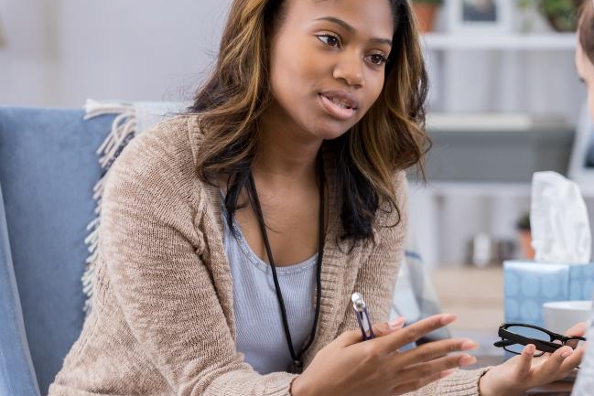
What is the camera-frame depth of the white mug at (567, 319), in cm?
312.8
